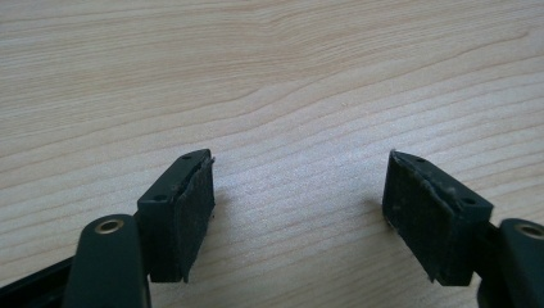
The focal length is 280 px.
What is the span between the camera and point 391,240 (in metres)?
0.11

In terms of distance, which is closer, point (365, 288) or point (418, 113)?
point (365, 288)

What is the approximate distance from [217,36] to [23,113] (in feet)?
0.34

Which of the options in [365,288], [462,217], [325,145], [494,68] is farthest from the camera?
[494,68]

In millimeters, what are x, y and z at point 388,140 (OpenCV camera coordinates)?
(54, -6, 129)

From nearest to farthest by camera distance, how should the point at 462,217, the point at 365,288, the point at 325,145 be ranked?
the point at 462,217
the point at 365,288
the point at 325,145

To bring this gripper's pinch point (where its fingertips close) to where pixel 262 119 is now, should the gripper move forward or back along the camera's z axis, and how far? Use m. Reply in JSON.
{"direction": "forward", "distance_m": 0.019}

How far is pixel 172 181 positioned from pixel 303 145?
67 millimetres

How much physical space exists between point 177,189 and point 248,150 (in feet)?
0.18

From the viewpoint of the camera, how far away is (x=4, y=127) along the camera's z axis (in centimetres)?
12.8

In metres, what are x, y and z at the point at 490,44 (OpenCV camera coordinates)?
(0.126, -0.064, 0.160)

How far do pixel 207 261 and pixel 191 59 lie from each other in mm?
104

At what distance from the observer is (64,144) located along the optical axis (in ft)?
0.41

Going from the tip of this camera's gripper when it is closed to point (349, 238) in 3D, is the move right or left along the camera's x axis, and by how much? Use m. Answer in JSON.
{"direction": "right", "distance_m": 0.021}

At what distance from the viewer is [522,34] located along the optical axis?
0.16 m

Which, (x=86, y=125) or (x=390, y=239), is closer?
(x=390, y=239)

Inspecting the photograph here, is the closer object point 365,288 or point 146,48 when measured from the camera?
point 365,288

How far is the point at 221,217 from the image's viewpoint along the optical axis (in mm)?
111

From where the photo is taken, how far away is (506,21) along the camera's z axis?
0.17 m

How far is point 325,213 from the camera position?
0.369ft

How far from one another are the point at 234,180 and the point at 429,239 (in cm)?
7.4

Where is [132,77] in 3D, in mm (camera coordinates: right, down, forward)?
(-72, -40, 143)

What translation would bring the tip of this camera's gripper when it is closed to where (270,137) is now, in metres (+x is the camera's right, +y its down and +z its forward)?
(-0.011, -0.015, 0.014)

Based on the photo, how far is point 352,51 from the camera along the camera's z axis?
0.15 metres

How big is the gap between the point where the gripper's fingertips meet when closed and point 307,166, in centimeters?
1.0

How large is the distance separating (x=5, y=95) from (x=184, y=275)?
0.460 ft

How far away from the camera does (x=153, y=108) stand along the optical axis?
135 mm
